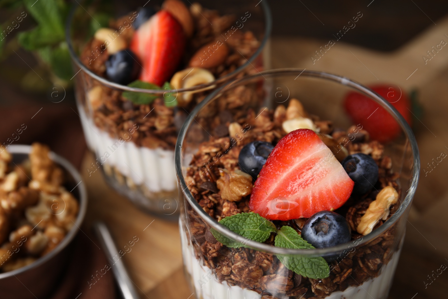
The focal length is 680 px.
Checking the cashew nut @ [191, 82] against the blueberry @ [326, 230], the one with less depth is the blueberry.
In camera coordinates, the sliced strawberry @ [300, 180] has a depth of 216 millimeters.
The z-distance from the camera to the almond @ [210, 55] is 276 millimeters.
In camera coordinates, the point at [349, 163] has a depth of 227 millimeters.
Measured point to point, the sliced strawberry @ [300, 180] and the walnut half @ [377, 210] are 26 millimeters apart.
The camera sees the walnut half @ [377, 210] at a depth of 213 millimeters.
